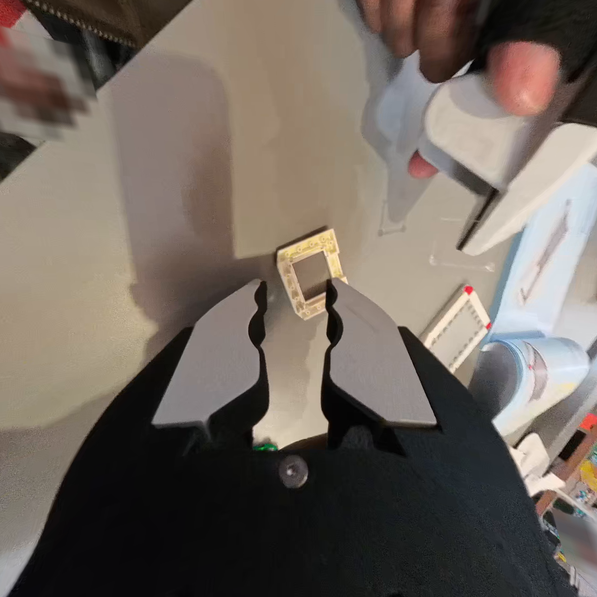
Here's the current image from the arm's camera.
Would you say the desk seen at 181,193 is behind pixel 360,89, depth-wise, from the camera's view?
no
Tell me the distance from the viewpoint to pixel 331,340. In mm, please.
I'd estimate 109 mm.
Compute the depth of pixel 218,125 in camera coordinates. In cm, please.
The camera is 12.3 cm from pixel 218,125.
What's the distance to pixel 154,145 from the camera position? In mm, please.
Maybe 115 mm.
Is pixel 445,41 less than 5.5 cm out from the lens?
no
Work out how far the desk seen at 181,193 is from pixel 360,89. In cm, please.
Close to 12.0 cm.
